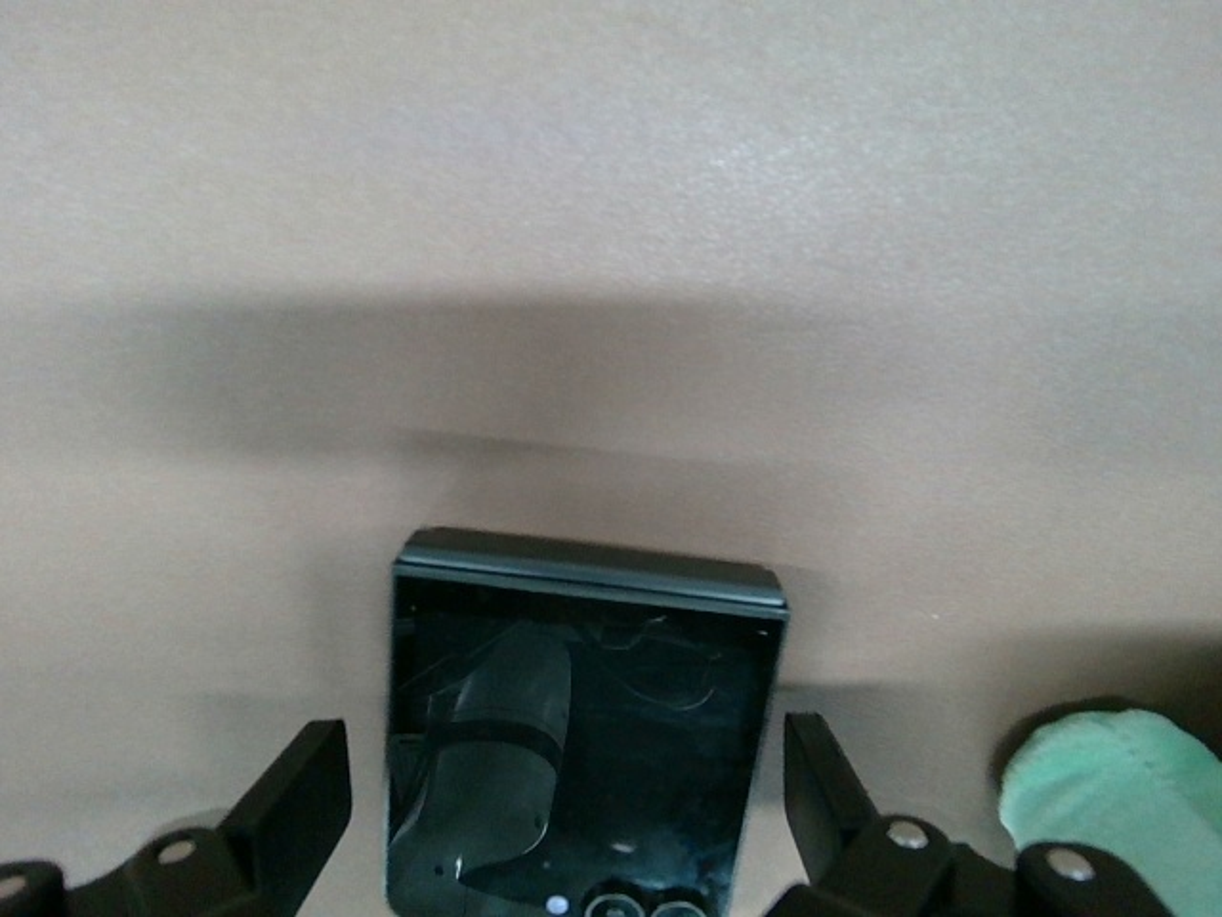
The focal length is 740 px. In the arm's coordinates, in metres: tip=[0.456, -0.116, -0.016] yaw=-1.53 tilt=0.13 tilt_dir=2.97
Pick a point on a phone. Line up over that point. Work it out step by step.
Phone: pixel (583, 738)
Spot straight below the gripper: (566, 730)
Offset right in the picture ≈ 0.006 m
Offset up in the picture ≈ 0.015 m
Picture right, in the arm's axes = (cos(yaw), sin(yaw)) = (cos(-1.53), sin(-1.53)) = (0.041, -0.999)
Picture up, in the arm's axes = (-sin(yaw), cos(yaw)) = (0.999, 0.041)
Move = offset right × picture right + offset up × picture up = 0.006 × (0.041, -0.999) + 0.015 × (0.999, 0.041) = (0.015, -0.005) m
Goal = tip + move = (0.456, -0.116) + (0.015, -0.005) = (0.471, -0.121) m
Length of the move = √(0.015² + (-0.005)²) = 0.016 m
Lined up before the move (within 0.02 m)? 0.016 < 0.02, so yes
